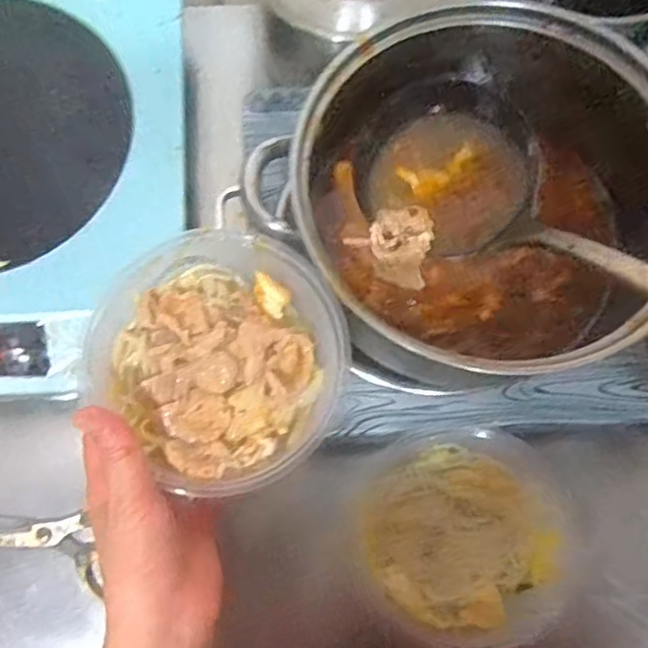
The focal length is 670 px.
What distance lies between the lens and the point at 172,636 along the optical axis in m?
0.30

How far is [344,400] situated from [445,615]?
15.6 cm

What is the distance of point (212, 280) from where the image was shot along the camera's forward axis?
1.262ft

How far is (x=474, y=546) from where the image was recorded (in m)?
0.45

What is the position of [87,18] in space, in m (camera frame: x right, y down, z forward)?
(-0.192, -0.245, 0.540)

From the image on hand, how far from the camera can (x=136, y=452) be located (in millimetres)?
320

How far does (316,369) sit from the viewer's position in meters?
0.38

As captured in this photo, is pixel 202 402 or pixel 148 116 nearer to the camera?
pixel 202 402

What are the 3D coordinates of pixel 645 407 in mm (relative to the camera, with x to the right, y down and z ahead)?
(218, 59, 487)

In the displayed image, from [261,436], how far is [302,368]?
1.75 inches

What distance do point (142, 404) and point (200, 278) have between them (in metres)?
0.08

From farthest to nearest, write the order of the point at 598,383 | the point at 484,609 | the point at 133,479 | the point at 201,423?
1. the point at 598,383
2. the point at 484,609
3. the point at 201,423
4. the point at 133,479

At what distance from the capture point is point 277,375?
1.203 ft

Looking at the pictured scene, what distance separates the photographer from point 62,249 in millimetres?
479

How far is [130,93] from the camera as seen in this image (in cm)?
52.3

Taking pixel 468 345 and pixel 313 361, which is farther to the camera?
pixel 468 345

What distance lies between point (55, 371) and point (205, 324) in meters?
0.17

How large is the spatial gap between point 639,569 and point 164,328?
1.297 ft

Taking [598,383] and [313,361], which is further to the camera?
[598,383]

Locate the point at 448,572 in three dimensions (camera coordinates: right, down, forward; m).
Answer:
(0.081, 0.166, 0.445)

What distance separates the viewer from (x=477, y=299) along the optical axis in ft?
1.54

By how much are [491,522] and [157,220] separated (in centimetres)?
31.8

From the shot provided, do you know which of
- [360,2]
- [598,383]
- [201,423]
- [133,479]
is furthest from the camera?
[360,2]
